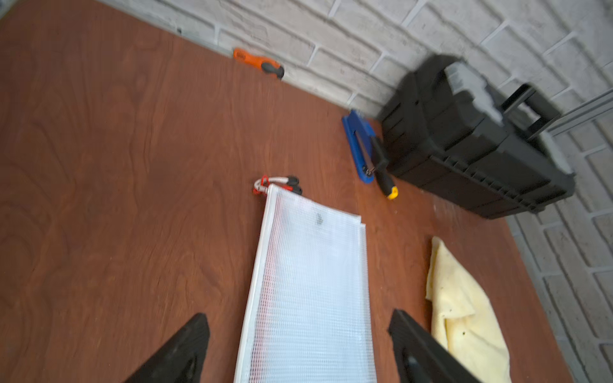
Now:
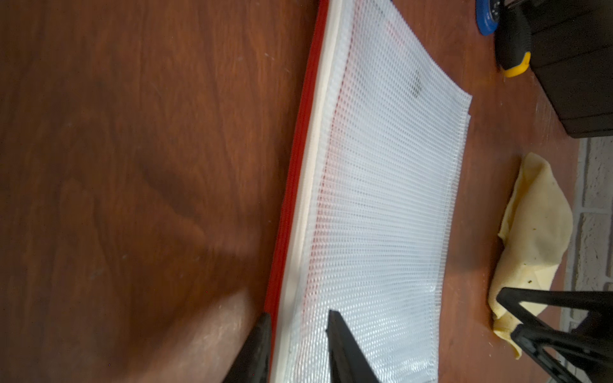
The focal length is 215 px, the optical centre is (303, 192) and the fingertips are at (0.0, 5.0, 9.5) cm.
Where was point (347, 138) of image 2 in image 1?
[279, 254]
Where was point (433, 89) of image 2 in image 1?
[331, 218]
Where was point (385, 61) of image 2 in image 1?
[297, 215]
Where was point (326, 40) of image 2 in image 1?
[263, 221]
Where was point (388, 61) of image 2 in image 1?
[299, 215]
